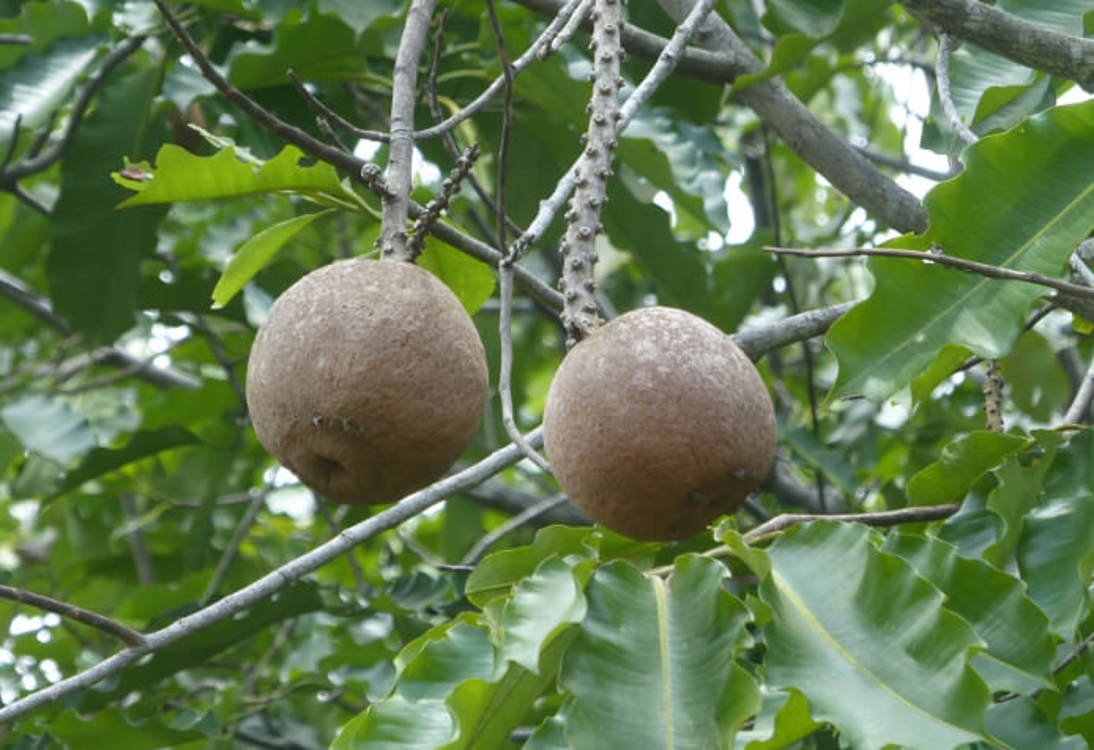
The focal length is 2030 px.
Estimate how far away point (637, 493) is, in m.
0.720
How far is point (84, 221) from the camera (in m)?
1.253
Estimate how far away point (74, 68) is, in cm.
125.1
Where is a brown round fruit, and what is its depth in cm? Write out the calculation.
Location: (368, 380)
Opposite edges: (333, 497), (402, 263)
Size in pixels = √((402 − 333)² + (497 − 263)²) = 244 px
Physical size ≈ 9.0 cm
Distance = focal length × physical size / size in pixels = 2030 × 9.0 / 244 = 74.9 cm
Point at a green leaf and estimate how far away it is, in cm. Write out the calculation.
Location: (93, 216)
Opposite edges: (87, 336), (122, 74)
Size in pixels = √((122 − 87)² + (336 − 74)²) = 264 px
Physical size ≈ 16.5 cm
Distance = focal length × physical size / size in pixels = 2030 × 16.5 / 264 = 126.9 cm
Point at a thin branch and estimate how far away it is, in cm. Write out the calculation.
Location: (853, 519)
Opposite edges: (744, 534), (960, 506)
Size in pixels = √((960 − 744)² + (534 − 506)²) = 218 px
Physical size ≈ 8.9 cm
Distance = focal length × physical size / size in pixels = 2030 × 8.9 / 218 = 82.9 cm
